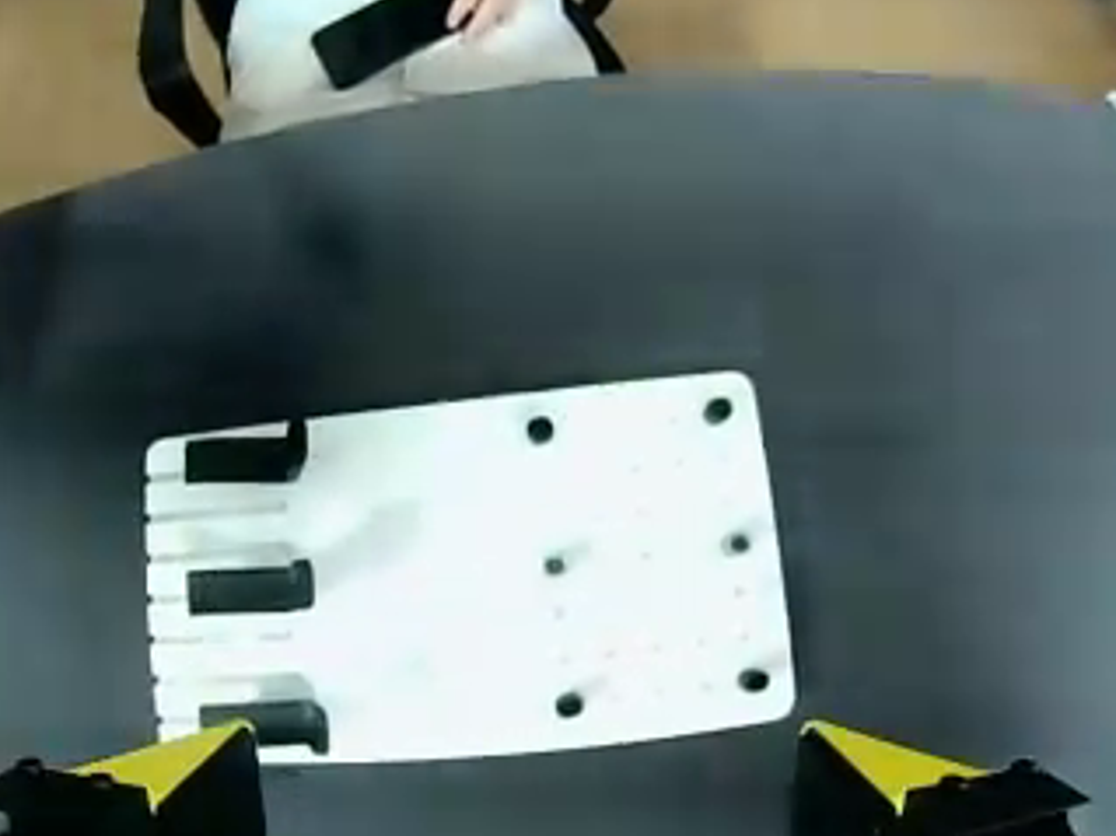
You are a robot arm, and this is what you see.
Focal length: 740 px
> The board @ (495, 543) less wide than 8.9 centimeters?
no
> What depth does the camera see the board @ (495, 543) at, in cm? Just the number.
32.3
